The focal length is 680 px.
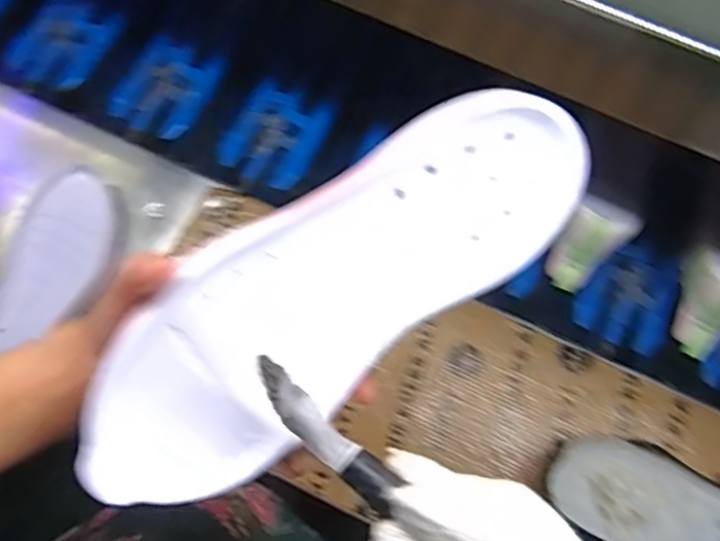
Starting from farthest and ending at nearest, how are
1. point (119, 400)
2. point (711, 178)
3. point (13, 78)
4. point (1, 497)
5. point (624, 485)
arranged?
point (13, 78) > point (711, 178) > point (624, 485) > point (1, 497) > point (119, 400)

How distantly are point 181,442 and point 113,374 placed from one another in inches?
1.74

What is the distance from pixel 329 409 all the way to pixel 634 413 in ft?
1.378

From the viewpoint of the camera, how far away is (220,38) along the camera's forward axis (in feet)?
2.533

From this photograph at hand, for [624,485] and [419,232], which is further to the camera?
[624,485]

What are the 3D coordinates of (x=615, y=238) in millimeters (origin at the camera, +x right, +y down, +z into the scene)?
(239, -30, 632)

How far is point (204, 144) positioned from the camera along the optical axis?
75.0cm

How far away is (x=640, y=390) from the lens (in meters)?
0.640

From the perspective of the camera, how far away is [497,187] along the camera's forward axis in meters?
0.342

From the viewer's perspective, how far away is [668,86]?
2.237 ft

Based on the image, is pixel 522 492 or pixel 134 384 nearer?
pixel 522 492

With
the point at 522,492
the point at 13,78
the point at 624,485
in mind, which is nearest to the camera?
the point at 522,492

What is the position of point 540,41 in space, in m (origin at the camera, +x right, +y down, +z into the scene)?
(0.192, -0.243, 0.720)

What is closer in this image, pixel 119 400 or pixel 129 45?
pixel 119 400

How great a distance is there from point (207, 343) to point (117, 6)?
0.612 metres

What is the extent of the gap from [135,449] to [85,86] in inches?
23.11

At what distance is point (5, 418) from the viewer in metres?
0.350

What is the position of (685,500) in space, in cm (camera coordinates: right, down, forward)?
(28.9, 20.4, 59.9)

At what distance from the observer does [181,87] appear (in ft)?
2.500

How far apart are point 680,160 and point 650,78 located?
0.092 meters

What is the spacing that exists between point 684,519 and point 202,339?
1.606ft

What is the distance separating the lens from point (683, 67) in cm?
67.1

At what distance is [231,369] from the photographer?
32.8 centimetres
